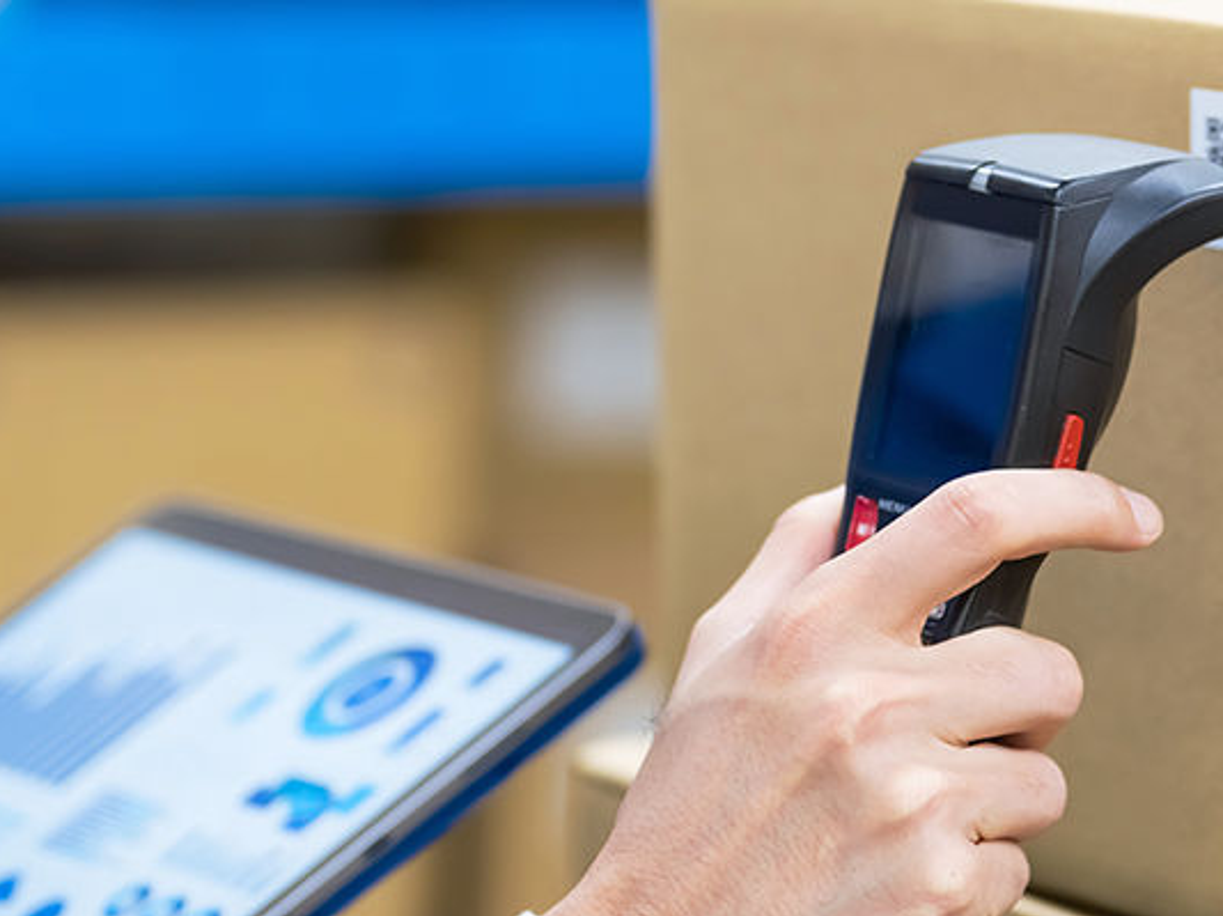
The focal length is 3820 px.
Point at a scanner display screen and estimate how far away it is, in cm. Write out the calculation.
Position in the image: (955, 354)
Endpoints: (925, 485), (980, 230)
Span in the image = √((980 − 925)² + (485 − 230)²) = 261 px
Physical span ≈ 6.4 cm
Depth = focal length × physical span ÷ span in the image = 3820 × 6.4 ÷ 261 = 93.7 cm
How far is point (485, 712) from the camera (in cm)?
109.3
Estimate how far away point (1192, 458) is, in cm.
98.9
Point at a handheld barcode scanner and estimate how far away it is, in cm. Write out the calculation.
Position in the image: (1015, 317)
Endpoints: (852, 547), (1114, 141)
Span in the image = √((1114 − 852)² + (547 − 141)²) = 483 px
Physical span ≈ 11.7 cm
Depth = focal length × physical span ÷ span in the image = 3820 × 11.7 ÷ 483 = 92.5 cm
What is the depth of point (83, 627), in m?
1.23
